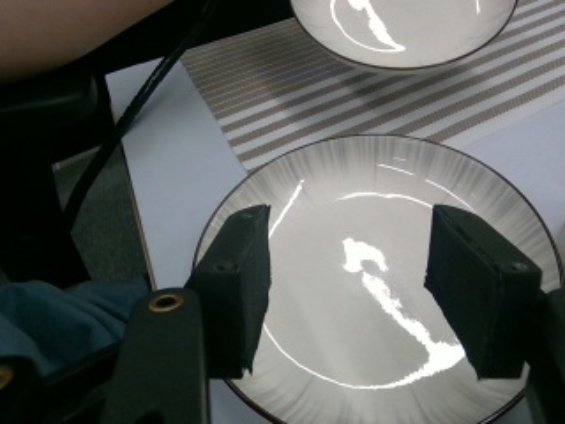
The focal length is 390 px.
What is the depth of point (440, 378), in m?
0.175
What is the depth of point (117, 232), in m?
1.157
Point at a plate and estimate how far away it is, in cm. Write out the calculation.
Position in the image: (385, 34)
Endpoints: (311, 36), (495, 36)
Size in pixels = 495 − 311 = 184 px
Actual size ≈ 15.6 cm
Depth = focal length × actual size / size in pixels = 390 × 15.6 / 184 = 33.1 cm
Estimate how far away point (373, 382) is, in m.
0.183
